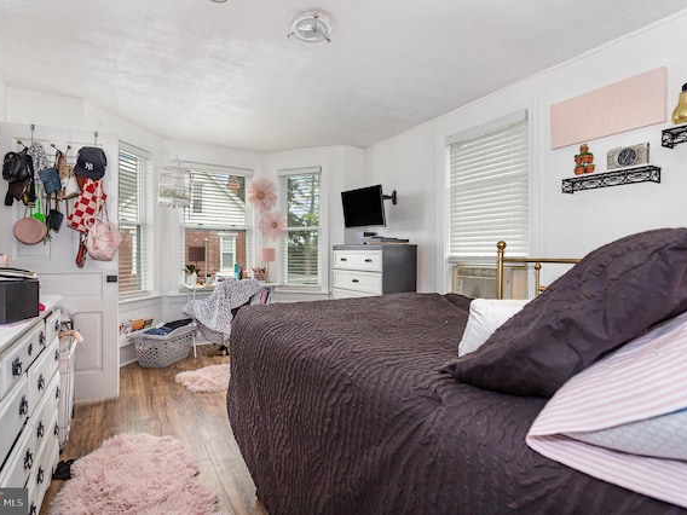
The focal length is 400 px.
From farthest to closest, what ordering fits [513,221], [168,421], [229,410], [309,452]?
1. [513,221]
2. [168,421]
3. [229,410]
4. [309,452]

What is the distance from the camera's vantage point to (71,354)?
2.36m

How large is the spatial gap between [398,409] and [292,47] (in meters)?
2.47

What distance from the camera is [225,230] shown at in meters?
5.09

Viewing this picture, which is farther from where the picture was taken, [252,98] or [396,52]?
[252,98]

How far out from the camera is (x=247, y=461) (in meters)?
1.80

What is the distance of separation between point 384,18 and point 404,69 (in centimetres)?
68

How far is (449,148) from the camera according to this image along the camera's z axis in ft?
12.9

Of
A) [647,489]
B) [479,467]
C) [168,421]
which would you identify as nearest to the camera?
[647,489]

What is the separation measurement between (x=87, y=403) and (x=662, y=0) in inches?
175

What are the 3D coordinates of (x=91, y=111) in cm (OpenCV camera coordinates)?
(-225, -130, 351)

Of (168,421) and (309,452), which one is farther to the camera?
(168,421)

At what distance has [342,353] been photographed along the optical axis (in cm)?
121

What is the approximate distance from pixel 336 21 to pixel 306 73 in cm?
70

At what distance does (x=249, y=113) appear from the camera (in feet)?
12.5

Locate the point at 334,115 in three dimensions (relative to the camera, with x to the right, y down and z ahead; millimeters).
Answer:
(-91, -1387, 3921)

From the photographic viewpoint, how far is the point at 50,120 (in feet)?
10.8

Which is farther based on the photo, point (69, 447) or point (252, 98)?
point (252, 98)

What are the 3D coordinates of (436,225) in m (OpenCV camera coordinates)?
(0.93, -0.32, 4.07)

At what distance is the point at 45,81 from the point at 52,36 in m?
0.81

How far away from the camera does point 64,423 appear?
2245mm

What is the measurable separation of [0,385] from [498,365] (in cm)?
140

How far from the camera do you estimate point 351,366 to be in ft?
3.65
